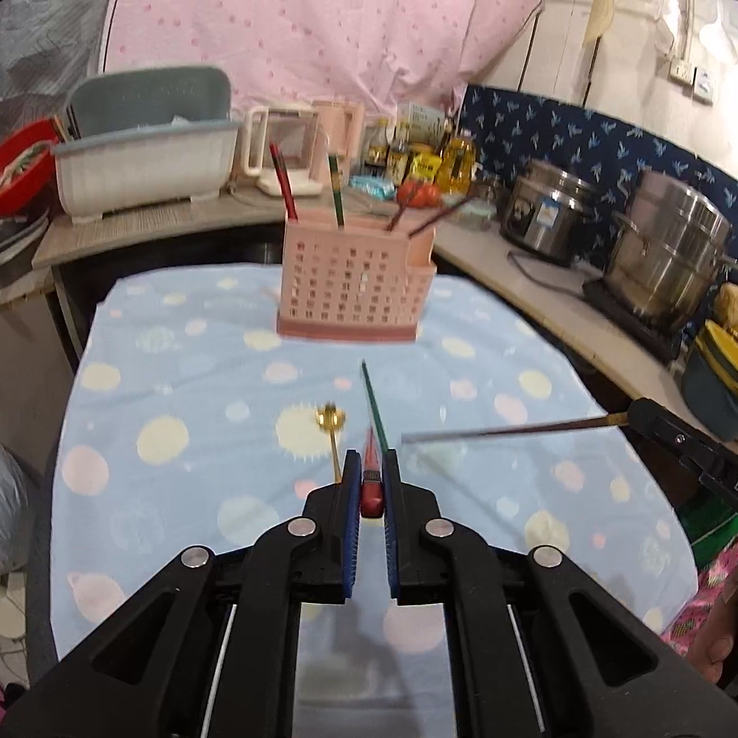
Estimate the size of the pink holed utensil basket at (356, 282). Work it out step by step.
True size ~ 15.9 cm
Edges: (352, 340), (363, 215)
Apparent size = sqrt((363 - 352)**2 + (340 - 215)**2) = 125 px
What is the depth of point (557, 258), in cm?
84.3
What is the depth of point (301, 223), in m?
0.34
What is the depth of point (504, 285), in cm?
63.6
